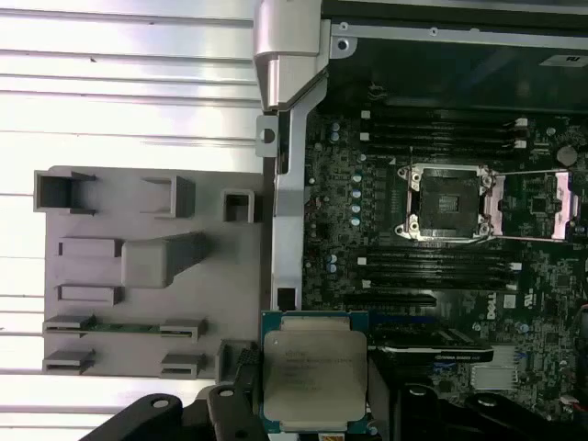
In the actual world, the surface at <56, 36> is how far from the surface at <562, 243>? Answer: 54.4 cm
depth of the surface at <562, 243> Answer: 36.1 cm
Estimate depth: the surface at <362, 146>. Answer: 34.1 cm
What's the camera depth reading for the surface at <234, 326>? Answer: 36.2 cm
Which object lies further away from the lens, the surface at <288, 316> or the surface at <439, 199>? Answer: the surface at <439, 199>
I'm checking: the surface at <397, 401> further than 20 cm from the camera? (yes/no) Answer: no
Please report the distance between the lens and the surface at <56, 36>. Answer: 35.3 cm
